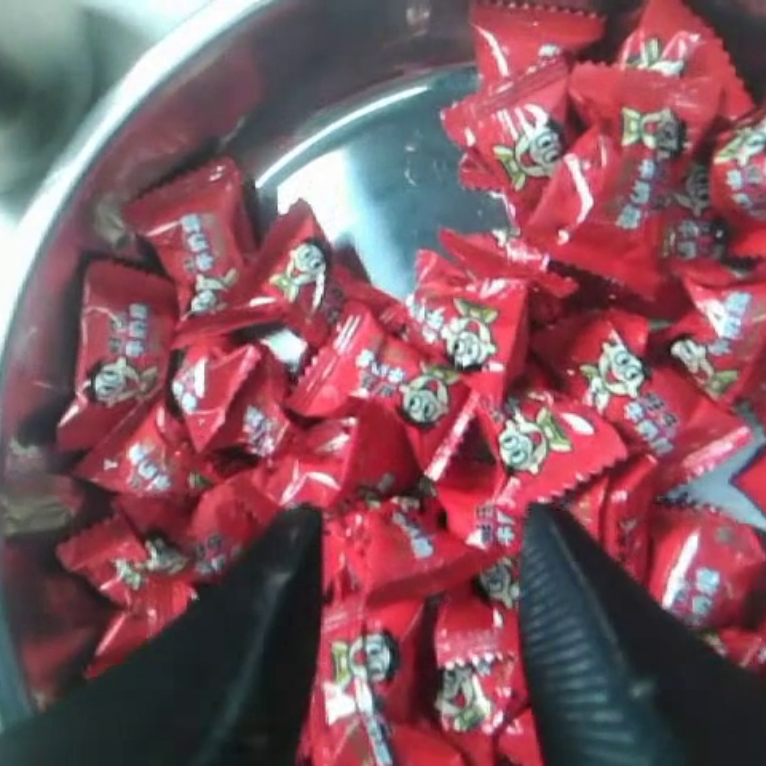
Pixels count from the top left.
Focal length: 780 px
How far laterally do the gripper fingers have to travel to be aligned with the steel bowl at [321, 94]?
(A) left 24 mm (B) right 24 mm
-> A
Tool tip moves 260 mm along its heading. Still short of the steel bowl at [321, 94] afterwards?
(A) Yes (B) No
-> B
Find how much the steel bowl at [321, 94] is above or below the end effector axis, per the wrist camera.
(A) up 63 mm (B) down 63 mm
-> A
